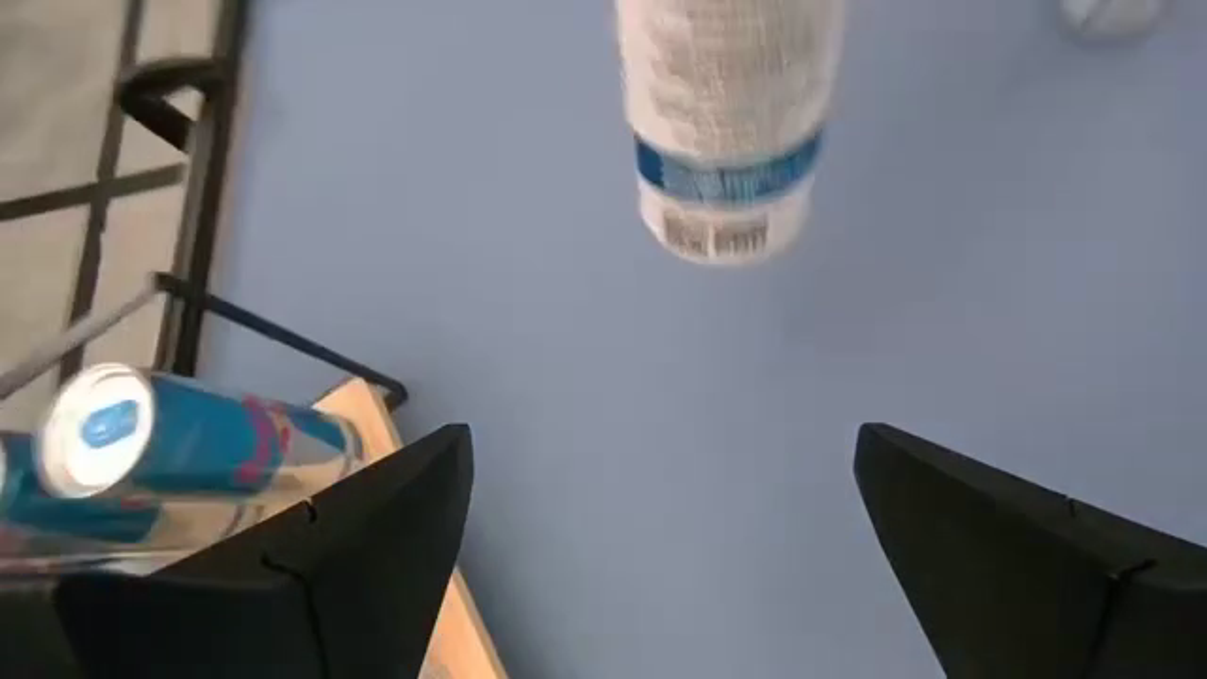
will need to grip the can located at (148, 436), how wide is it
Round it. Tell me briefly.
5 centimetres, roughly.
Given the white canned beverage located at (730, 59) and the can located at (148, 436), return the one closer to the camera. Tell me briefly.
The white canned beverage is nearer.
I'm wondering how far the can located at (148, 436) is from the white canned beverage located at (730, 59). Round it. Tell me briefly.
That's roughly 24 centimetres.
